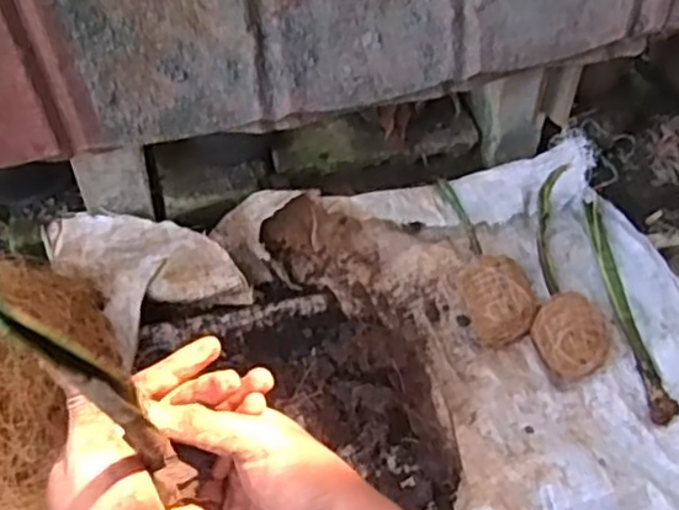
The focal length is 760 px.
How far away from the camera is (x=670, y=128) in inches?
42.33

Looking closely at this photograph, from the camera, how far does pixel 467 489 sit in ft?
2.512

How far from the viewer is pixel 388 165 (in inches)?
39.58

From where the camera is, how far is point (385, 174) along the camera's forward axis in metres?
1.006

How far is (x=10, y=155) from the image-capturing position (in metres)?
0.702

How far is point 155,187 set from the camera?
928 millimetres

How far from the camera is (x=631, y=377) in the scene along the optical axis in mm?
860

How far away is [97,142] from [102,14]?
0.420 feet

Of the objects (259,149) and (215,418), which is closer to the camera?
(215,418)

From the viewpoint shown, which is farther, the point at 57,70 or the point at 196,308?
the point at 196,308

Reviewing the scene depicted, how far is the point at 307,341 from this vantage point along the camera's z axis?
87.0 cm

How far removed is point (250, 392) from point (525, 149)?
0.704m

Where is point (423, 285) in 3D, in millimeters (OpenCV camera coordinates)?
(100, 36, 915)

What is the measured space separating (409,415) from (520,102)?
407 mm

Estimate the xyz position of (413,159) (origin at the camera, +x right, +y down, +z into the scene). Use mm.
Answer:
(99, -128, 1008)

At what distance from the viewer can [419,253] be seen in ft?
3.053

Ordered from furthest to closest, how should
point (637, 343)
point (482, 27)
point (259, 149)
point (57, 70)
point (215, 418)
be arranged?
point (259, 149)
point (637, 343)
point (482, 27)
point (57, 70)
point (215, 418)

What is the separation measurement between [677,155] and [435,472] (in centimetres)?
57.9

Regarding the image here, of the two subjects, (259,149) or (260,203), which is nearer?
(260,203)

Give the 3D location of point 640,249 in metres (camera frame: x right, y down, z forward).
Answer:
(0.371, -0.007, 0.940)

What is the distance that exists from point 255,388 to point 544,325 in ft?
1.684

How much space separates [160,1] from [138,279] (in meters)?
0.330

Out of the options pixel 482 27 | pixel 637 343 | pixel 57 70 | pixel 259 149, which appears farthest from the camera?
pixel 259 149
